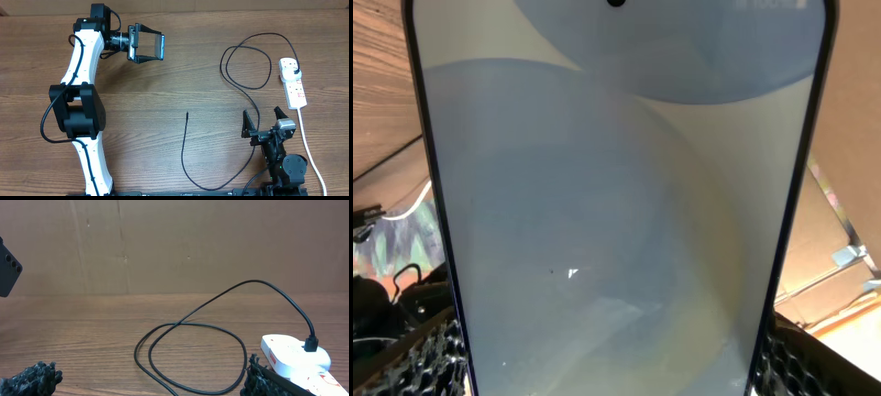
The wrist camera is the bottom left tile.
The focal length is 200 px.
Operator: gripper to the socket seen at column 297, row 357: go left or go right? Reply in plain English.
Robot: In this image, the socket seen at column 297, row 357 sits on the gripper's right.
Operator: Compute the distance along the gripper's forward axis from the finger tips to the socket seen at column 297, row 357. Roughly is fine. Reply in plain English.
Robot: Measured along the approach axis, the fingertips are short of the socket seen at column 297, row 357 by 14 cm.
